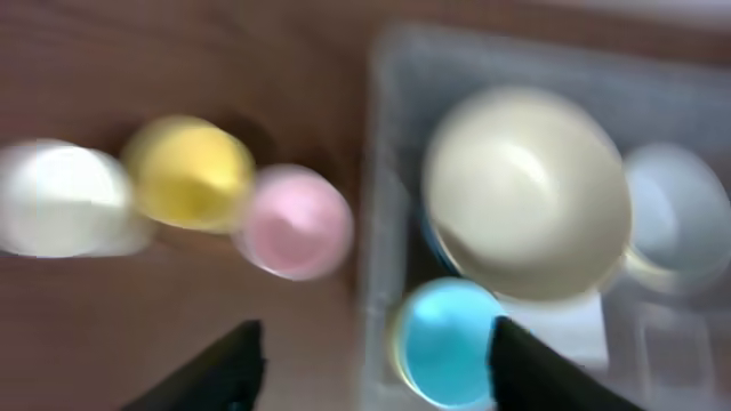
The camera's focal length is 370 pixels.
Prompt: Test: the round pink cup @ (298, 223) width greater than 5.4 centimetres? (yes/no)
Response: Yes

